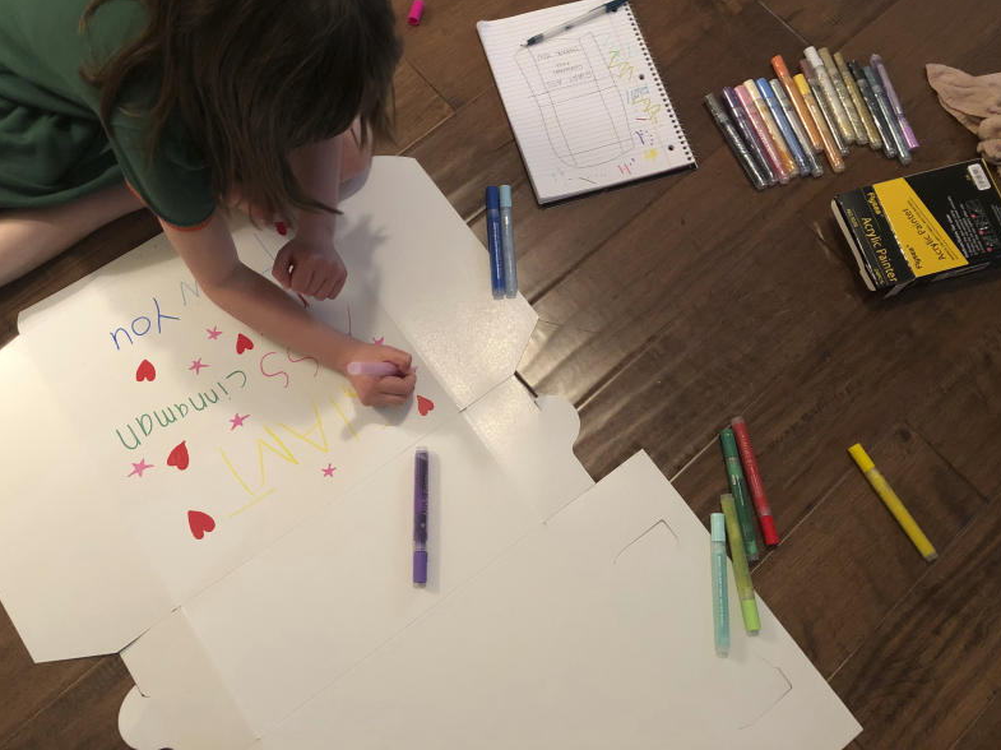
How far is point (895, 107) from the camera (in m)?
0.993
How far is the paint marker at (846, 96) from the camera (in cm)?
98.9
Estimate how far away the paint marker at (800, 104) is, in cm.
98.1
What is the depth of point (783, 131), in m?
0.968
